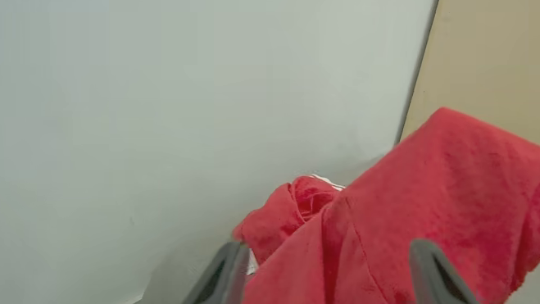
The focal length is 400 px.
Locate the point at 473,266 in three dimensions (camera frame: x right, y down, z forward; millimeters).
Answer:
(92, 51, 166)

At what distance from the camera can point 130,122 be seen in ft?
2.239

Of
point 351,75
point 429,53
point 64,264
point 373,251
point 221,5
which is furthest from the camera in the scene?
point 429,53

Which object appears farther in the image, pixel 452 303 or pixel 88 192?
pixel 88 192

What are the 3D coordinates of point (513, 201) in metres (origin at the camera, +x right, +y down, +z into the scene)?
(0.109, 0.021, 0.165)

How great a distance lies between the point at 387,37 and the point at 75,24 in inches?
40.49

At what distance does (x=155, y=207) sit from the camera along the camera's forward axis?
2.524 ft

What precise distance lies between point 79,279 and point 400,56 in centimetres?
127.4

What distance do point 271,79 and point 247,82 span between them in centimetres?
7.9

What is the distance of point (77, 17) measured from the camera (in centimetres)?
57.9

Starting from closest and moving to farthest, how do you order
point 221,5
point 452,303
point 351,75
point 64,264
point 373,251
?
point 452,303, point 373,251, point 64,264, point 221,5, point 351,75

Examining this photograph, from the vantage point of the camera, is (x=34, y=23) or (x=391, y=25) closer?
(x=34, y=23)

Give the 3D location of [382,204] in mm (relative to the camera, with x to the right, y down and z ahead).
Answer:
(55, 25, 189)

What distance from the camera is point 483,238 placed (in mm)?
169

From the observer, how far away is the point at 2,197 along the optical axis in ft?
1.817

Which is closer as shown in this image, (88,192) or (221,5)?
(88,192)

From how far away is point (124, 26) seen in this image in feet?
2.079

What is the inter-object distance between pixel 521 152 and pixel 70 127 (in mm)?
588

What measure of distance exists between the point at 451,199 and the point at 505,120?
149.7cm

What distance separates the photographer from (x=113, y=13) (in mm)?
618

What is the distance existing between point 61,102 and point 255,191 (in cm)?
51.1

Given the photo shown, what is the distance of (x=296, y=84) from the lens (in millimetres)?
1025

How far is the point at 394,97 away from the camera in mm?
1585
